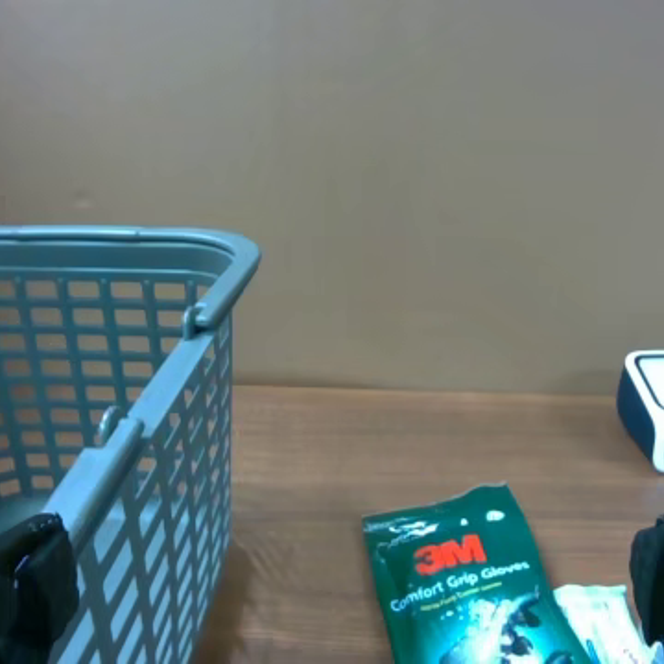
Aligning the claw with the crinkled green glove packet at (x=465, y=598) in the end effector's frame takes 77 millimeters right and 303 millimeters down.
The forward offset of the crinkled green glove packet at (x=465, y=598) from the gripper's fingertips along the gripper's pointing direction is 243 millimeters.
